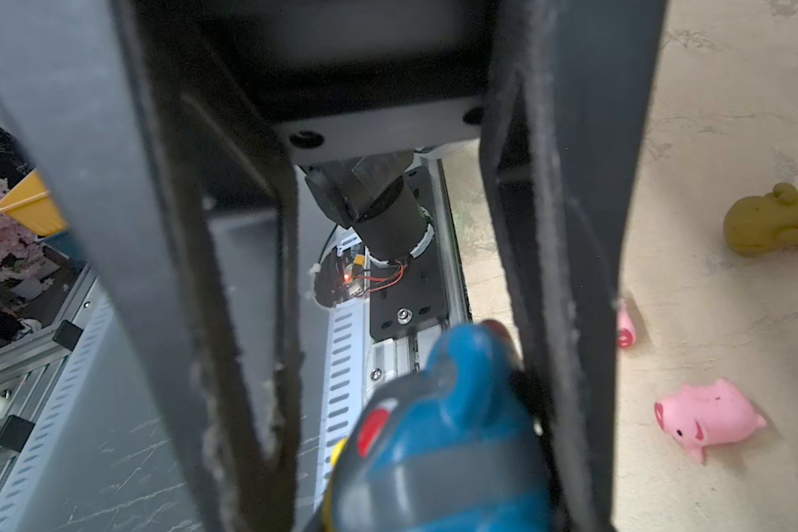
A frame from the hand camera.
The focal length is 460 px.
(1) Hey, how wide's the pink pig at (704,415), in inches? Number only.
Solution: 1.6
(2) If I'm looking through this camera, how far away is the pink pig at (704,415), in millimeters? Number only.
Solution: 236
